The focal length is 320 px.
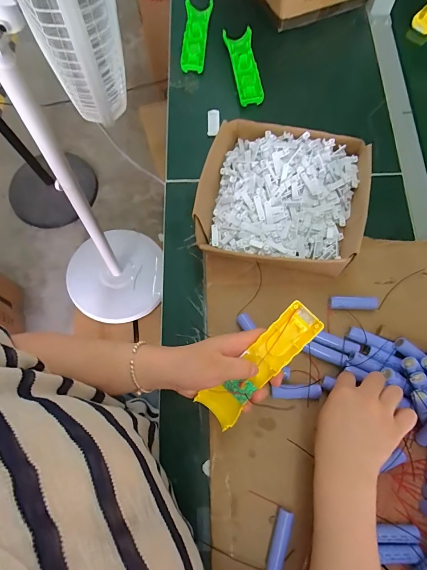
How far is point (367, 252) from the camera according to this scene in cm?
48.8

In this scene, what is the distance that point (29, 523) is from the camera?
175 millimetres

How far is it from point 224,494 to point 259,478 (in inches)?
1.92

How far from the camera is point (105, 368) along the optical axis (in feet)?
1.150

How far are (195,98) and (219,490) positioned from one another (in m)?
0.657

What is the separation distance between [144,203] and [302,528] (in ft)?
4.203

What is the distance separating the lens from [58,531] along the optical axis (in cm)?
18.3

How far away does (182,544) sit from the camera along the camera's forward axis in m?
0.238

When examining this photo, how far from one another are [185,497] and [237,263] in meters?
0.336

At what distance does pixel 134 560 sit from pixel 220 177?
0.487 meters

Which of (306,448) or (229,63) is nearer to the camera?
(306,448)

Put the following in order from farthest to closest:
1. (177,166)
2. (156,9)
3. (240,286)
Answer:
1. (156,9)
2. (177,166)
3. (240,286)

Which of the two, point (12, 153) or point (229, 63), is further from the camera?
point (12, 153)

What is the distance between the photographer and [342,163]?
503 millimetres

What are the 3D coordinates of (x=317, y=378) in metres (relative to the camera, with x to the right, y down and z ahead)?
(0.143, 0.130, 0.420)

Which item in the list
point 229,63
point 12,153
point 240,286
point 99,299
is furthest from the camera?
point 12,153

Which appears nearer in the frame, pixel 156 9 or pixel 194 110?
pixel 194 110

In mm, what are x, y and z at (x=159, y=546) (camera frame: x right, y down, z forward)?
(-41, 197, 218)

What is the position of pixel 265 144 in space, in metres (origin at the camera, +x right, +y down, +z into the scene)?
(0.081, -0.210, 0.517)

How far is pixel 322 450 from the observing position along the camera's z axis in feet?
1.038

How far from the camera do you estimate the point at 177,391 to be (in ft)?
1.160

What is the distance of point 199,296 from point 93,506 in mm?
318

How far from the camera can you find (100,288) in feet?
3.810
